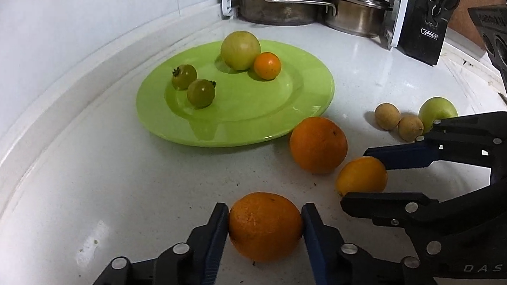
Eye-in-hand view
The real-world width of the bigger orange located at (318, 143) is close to 4.0 cm.
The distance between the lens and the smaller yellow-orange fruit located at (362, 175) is 12.6 cm.
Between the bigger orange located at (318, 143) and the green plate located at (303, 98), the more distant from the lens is the green plate.
